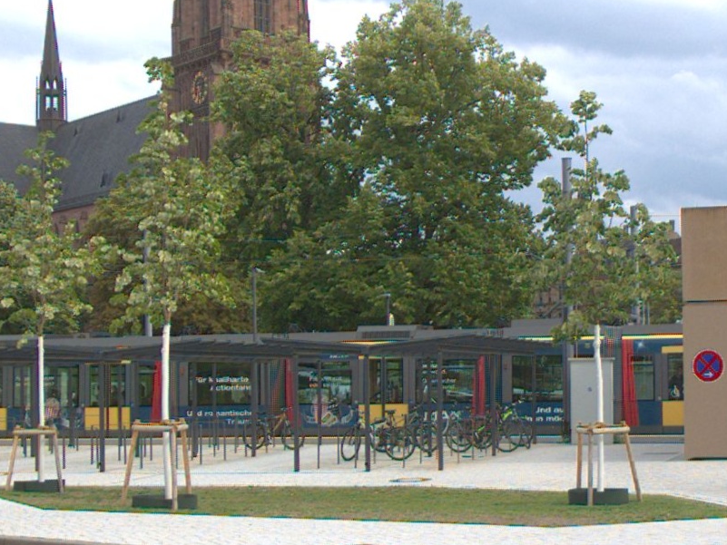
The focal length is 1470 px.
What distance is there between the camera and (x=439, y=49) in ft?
239

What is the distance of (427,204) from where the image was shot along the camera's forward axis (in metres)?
72.3

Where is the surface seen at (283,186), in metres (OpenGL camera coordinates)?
(-4.28, 4.42, -79.77)

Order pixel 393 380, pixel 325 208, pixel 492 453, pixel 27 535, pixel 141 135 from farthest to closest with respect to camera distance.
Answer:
pixel 325 208
pixel 393 380
pixel 492 453
pixel 141 135
pixel 27 535

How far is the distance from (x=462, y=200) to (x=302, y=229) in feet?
29.6

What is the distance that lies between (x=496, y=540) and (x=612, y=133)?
875 cm

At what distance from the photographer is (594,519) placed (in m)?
17.0

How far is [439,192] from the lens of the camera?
72.5m

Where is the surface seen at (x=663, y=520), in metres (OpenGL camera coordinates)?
(3.41, -2.68, -16.39)

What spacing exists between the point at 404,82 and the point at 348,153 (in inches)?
179

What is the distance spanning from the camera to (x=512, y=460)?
3039 cm

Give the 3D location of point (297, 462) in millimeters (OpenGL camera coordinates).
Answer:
(-1455, -3979, -32353)

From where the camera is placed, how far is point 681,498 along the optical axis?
68.9 ft

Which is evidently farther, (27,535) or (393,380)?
(393,380)

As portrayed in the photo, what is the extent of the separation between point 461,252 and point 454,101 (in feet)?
28.9

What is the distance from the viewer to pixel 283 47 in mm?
81103

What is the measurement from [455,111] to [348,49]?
8.25 meters

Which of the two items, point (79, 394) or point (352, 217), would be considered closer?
point (79, 394)

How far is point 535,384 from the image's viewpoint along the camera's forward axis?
1455 inches

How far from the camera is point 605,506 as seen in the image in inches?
774

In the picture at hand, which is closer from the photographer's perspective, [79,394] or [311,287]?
[79,394]

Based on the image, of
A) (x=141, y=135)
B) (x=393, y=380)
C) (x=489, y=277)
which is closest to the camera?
(x=141, y=135)

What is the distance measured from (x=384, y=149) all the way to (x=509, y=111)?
664cm
